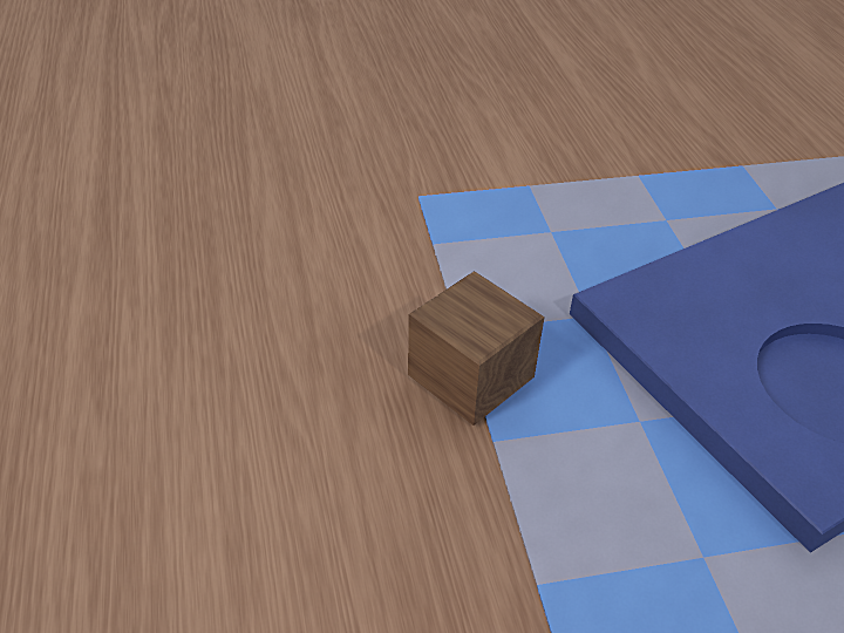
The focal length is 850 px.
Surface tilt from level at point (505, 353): 89 deg
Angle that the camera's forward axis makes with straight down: 46 deg
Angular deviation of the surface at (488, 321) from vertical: 90 deg
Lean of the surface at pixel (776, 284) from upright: 90 deg
